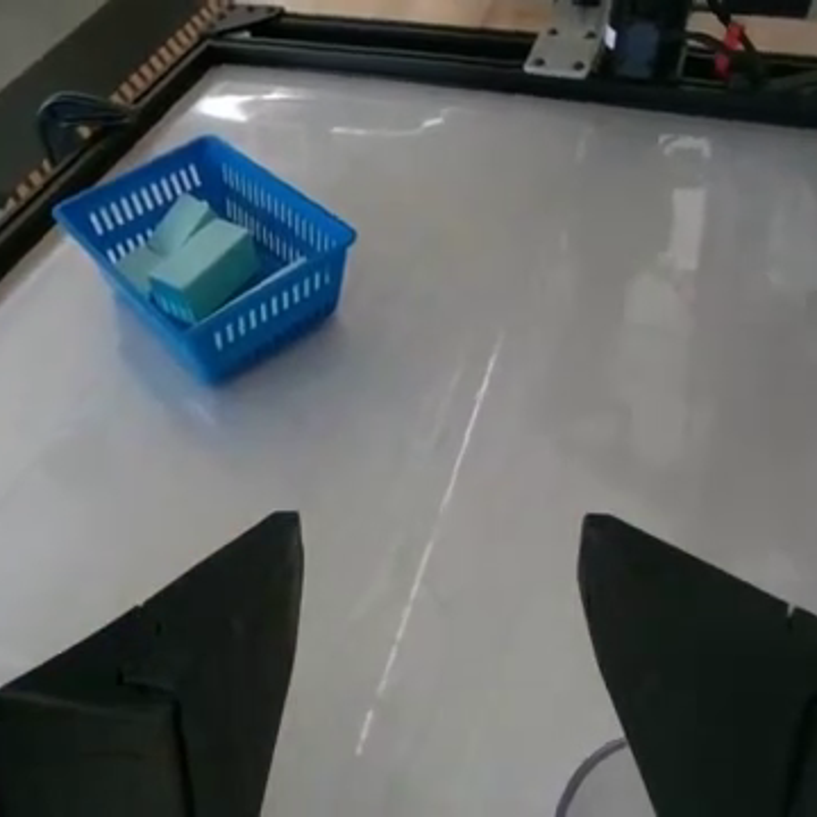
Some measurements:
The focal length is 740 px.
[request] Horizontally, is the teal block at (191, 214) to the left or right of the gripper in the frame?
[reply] Left
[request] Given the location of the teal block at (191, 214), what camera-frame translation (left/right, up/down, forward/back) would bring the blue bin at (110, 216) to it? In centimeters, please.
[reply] 5.0 centimeters right / 0.3 centimeters up / 0.5 centimeters forward
